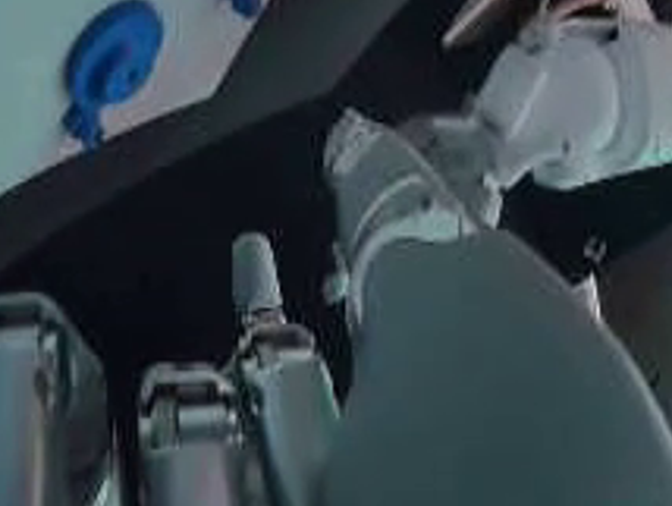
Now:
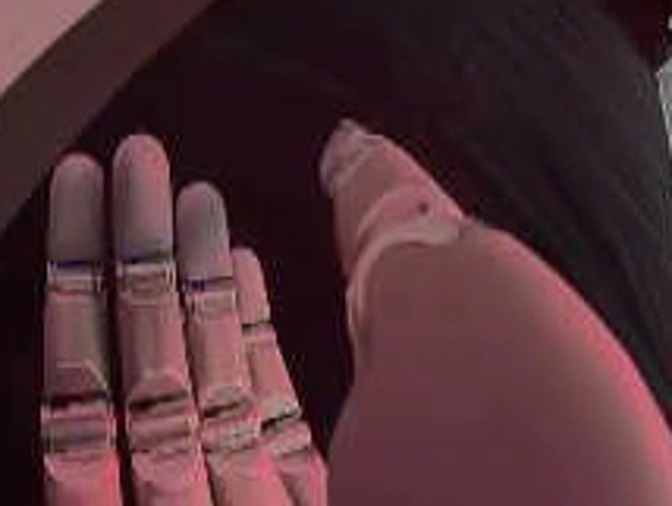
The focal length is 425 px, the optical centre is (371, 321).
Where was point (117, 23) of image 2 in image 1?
out of view
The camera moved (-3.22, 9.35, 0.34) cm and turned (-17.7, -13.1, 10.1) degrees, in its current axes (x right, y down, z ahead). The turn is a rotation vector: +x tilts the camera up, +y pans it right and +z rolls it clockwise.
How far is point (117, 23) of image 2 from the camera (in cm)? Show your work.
Match in image 1: out of view, so can't triangulate
Depth by eye: about 25.2 cm
